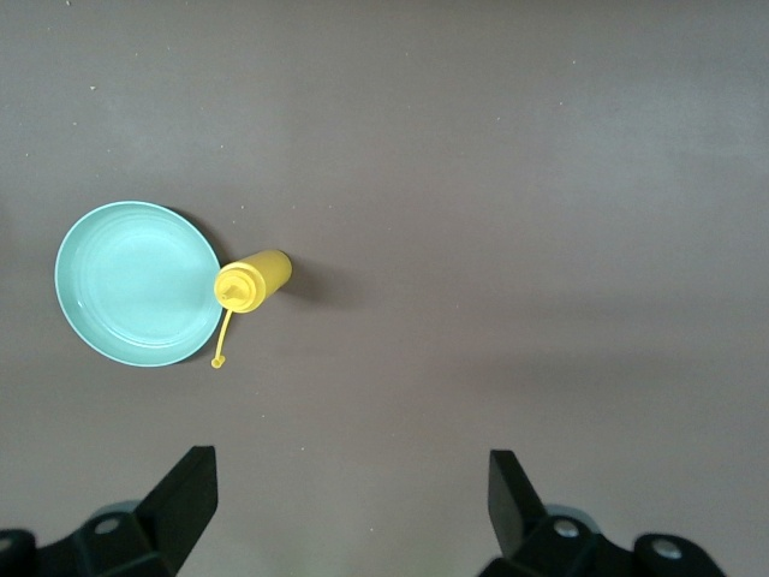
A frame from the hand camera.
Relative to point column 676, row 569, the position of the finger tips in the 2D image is higher.
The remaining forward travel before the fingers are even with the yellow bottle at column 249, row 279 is 26 cm.
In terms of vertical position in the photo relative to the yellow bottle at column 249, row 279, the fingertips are further down.
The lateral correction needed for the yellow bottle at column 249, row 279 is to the left.
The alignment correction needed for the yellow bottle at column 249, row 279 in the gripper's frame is 11 cm left and 4 cm up.
